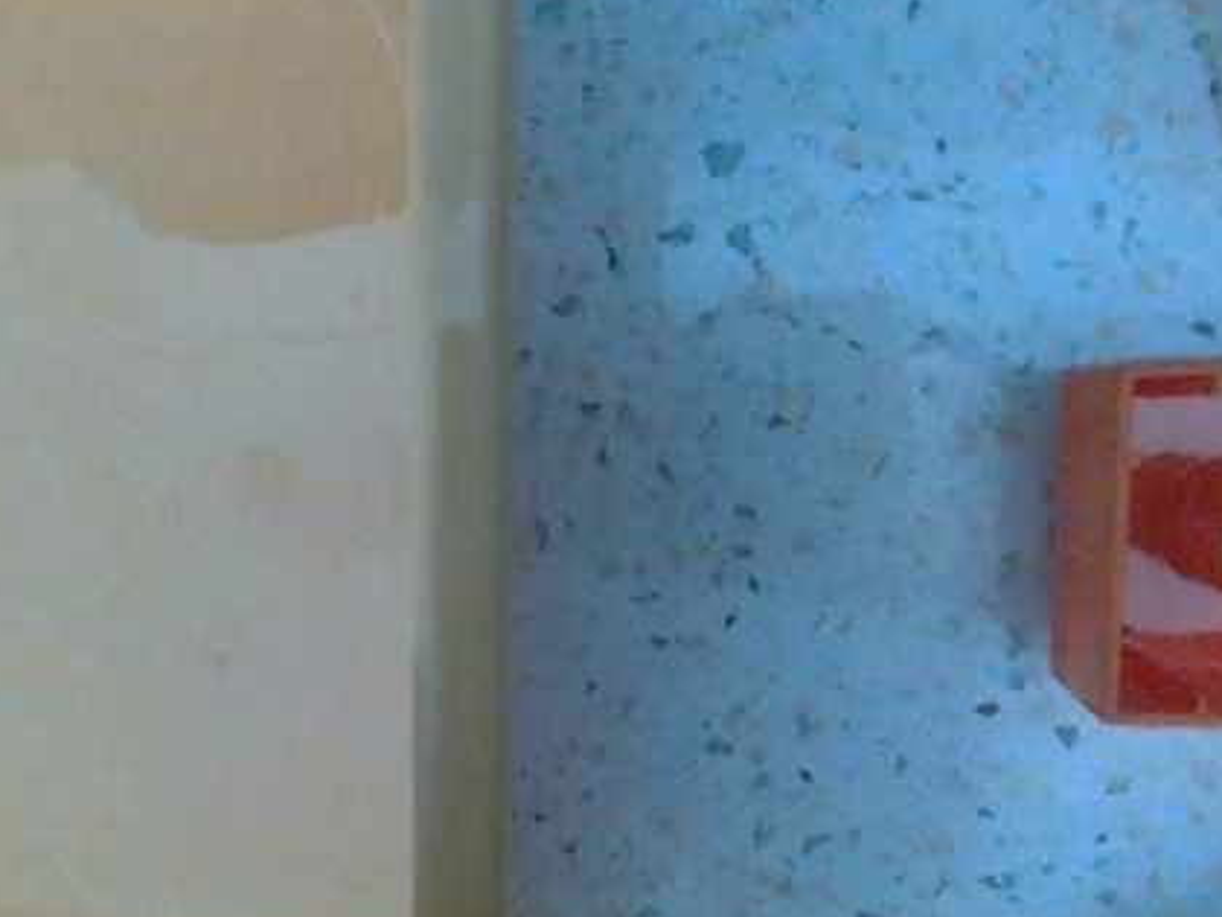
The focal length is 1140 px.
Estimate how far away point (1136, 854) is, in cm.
12.2
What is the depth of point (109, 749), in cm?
14.3
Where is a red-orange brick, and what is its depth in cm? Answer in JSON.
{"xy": [1214, 540], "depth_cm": 9.8}
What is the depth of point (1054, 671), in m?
0.120
